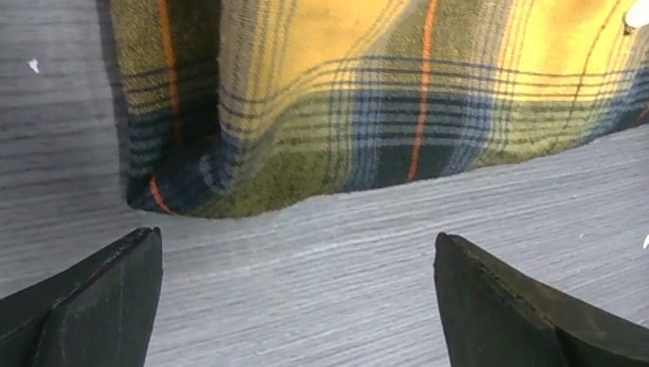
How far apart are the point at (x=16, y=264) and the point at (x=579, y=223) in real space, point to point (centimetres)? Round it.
24
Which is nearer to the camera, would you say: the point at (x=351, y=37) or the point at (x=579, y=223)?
point at (x=351, y=37)
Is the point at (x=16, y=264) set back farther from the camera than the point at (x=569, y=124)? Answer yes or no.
no
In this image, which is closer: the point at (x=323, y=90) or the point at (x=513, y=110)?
point at (x=323, y=90)
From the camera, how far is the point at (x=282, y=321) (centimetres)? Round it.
19
